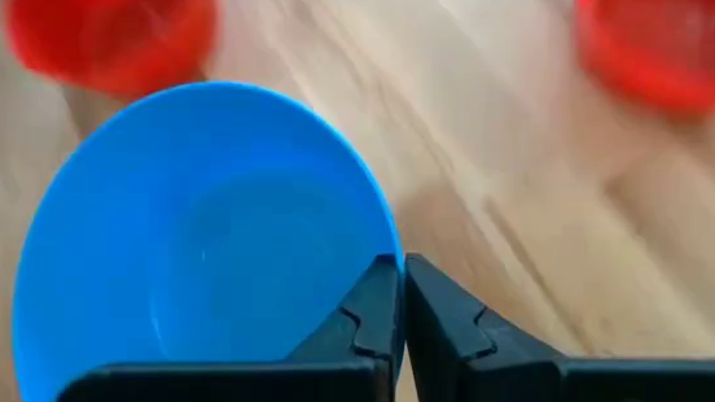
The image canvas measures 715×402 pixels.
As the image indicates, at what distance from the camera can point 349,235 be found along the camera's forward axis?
131 millimetres

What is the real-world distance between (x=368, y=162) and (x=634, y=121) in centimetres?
12.6

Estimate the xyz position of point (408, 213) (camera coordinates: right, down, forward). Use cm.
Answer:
(2.5, 0.6, 20.5)

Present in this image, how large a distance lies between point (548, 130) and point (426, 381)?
159mm

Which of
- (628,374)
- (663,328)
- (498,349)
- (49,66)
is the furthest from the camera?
(49,66)

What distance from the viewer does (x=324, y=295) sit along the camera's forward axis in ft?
0.438

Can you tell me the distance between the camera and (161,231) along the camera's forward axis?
0.148 meters

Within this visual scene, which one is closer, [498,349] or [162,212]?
[498,349]

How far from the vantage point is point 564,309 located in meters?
0.180

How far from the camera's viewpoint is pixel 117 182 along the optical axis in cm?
13.6

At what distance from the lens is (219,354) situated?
0.141 m

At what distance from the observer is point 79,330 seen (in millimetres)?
132

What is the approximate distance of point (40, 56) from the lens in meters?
0.235

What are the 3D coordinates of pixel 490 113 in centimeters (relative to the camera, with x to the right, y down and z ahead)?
(6.6, -4.4, 20.9)

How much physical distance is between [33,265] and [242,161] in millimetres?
69

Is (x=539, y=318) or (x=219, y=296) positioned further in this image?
(x=539, y=318)

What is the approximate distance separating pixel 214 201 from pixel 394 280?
0.273 feet

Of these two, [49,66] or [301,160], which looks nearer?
[301,160]

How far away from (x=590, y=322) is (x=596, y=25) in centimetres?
12.4

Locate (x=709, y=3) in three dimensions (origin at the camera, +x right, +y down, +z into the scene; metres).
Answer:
(0.168, -0.095, 0.198)

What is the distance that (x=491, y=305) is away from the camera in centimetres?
18.7

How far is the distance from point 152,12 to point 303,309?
0.768 ft

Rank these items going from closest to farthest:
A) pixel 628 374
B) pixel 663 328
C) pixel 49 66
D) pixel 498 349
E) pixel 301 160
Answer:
pixel 628 374 < pixel 498 349 < pixel 301 160 < pixel 663 328 < pixel 49 66
